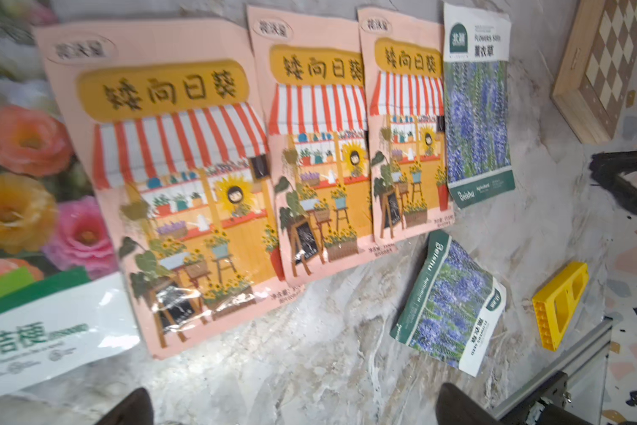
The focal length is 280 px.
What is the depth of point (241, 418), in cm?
20.9
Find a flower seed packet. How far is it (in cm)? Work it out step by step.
Position in the image: (457, 301)
Edge pixels: (431, 356), (472, 258)
Span in the image = sqrt((472 - 431)**2 + (356 - 258)**2) = 106 px
Real span ~ 10.9 cm
Distance = focal length * real span / span in the image = 280 * 10.9 / 106 = 28.8 cm
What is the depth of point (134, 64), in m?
0.152
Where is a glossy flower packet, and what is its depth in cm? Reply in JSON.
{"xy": [305, 48], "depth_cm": 19.5}
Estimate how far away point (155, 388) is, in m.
0.177
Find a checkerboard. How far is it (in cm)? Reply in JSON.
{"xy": [617, 37], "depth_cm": 35.8}
